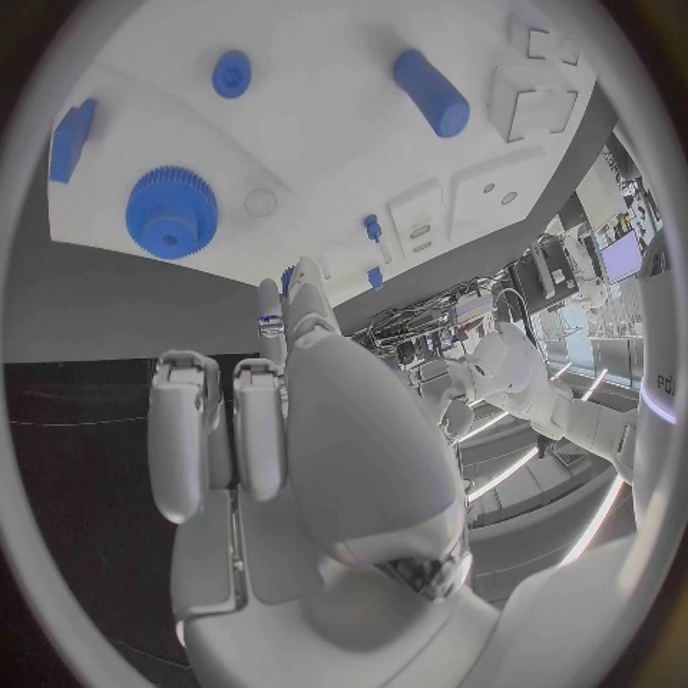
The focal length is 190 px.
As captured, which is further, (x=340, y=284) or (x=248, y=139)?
(x=340, y=284)

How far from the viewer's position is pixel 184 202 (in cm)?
7.7

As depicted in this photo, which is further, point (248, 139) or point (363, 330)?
point (363, 330)

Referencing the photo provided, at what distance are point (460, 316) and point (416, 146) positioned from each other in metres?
0.872

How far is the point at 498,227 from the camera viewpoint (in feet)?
0.715

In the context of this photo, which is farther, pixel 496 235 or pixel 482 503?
pixel 482 503

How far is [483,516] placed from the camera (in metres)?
2.152

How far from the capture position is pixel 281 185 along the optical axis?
0.358ft

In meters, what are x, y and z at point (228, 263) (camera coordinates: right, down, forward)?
(-0.102, -0.061, 0.158)

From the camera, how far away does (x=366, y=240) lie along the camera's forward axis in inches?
7.82

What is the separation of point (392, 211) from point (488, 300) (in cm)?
82.7

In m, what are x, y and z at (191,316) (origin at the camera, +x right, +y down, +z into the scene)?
(-0.203, -0.031, 0.221)

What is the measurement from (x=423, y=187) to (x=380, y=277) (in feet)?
0.435

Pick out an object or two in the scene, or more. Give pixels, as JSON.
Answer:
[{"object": "blue gear", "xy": [171, 211]}]

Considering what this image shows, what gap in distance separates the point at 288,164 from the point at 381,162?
2.54 inches

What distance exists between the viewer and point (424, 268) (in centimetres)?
32.7

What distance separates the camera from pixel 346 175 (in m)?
0.116

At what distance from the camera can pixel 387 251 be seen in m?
0.217
